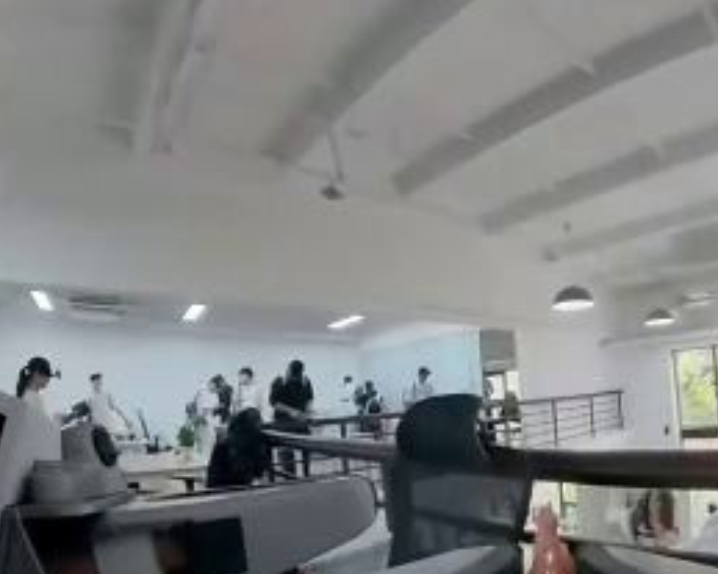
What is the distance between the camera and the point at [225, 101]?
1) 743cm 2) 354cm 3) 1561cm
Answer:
2
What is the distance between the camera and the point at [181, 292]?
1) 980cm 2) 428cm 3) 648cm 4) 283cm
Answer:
2
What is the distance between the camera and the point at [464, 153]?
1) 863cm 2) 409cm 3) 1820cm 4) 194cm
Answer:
2
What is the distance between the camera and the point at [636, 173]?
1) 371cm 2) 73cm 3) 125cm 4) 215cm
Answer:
1
